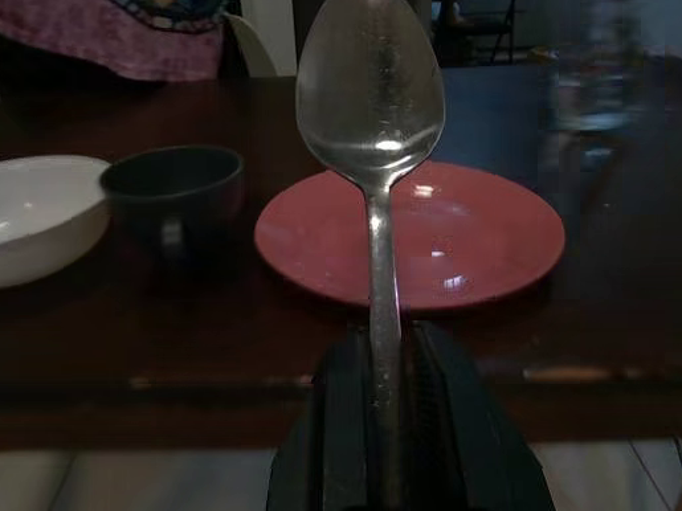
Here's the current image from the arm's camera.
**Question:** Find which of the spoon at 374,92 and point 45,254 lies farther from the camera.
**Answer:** point 45,254

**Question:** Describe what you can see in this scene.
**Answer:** A gripper is holding a metal spoon upright in front of a dark table. On the table are a reddish-pink plate, a dark cup, a white bowl and a blurry clear object that looks like a glass. Pale floor tiles show below the table, and the room behind is dim.

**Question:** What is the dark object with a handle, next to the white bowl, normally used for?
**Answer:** Holding drinks.

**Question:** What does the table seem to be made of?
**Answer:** It seems to be made of dark wood.

